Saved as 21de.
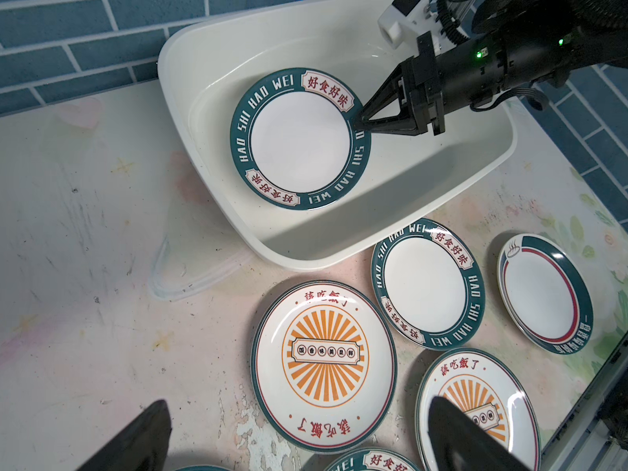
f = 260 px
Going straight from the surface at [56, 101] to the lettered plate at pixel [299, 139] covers 34.1 centimetres.
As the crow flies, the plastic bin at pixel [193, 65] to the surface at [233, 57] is 6.4 centimetres.
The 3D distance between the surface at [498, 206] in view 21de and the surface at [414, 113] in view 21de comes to 31.5 centimetres.
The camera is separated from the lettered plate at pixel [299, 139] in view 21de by 36.1 centimetres.
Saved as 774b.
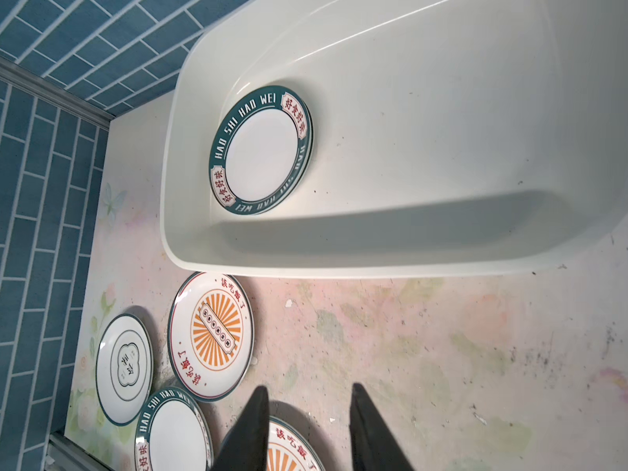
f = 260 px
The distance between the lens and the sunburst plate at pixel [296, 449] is 31.3 centimetres.
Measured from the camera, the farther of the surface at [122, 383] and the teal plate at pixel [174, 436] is the surface at [122, 383].
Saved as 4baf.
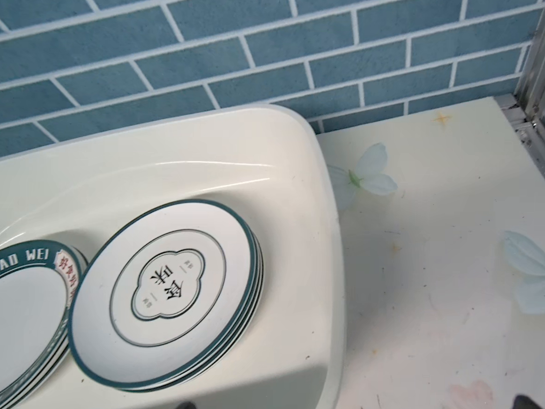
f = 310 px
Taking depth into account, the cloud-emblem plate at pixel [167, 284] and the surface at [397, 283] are 23.8 centimetres apart.
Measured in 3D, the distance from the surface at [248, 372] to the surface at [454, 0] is 42.3 centimetres.
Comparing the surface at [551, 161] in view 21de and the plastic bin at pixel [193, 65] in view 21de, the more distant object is the surface at [551, 161] in view 21de.
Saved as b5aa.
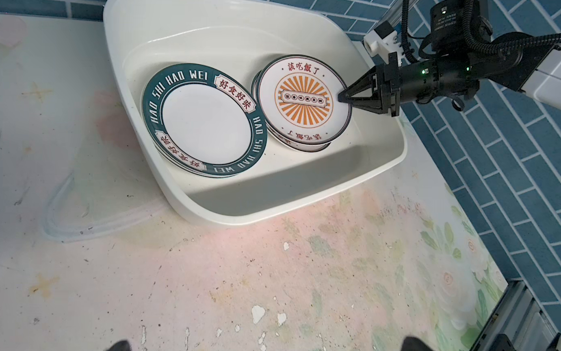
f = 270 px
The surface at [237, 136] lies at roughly 41.0 centimetres from the camera.
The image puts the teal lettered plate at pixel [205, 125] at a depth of 39.3 centimetres.
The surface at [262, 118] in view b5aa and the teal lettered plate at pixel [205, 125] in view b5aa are 9.2 centimetres apart.
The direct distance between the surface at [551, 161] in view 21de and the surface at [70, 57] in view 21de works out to 83.9 centimetres.
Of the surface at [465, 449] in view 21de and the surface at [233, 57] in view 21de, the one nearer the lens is the surface at [465, 449] in view 21de.
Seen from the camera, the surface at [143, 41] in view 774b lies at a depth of 47.7 centimetres.
